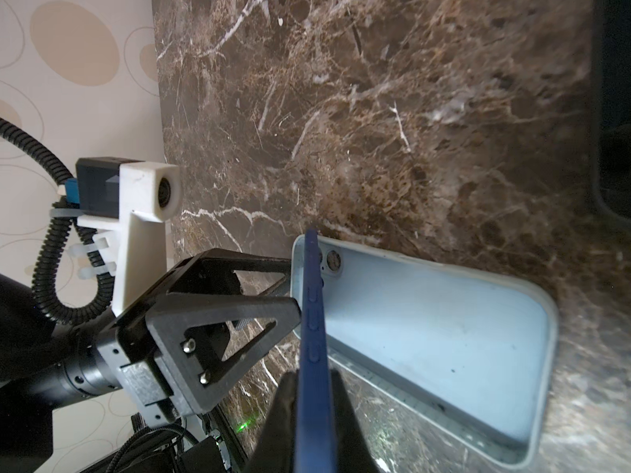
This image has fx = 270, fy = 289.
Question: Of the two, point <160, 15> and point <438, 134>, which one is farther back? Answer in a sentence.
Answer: Of the two, point <160, 15> and point <438, 134>, the farther is point <160, 15>.

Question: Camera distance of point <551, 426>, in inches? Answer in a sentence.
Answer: In camera coordinates, point <551, 426> has a depth of 4.2 inches.

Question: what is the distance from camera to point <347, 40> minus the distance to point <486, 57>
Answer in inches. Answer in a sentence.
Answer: From the viewpoint, point <347, 40> is farther than point <486, 57> by approximately 1.8 inches.

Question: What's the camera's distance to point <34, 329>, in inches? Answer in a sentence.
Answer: The estimated depth of point <34, 329> from the camera is 6.3 inches.

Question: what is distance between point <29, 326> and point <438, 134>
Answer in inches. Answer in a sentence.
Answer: The straight-line distance between point <29, 326> and point <438, 134> is 9.9 inches.

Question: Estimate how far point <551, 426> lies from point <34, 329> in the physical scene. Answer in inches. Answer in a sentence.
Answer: A straight line from point <34, 329> to point <551, 426> would be 10.7 inches long.

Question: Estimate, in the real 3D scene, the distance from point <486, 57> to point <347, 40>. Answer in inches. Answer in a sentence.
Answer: A straight line from point <486, 57> to point <347, 40> would be 3.1 inches long.

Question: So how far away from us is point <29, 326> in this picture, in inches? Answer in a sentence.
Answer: Point <29, 326> appears at a camera distance of 6.2 inches.

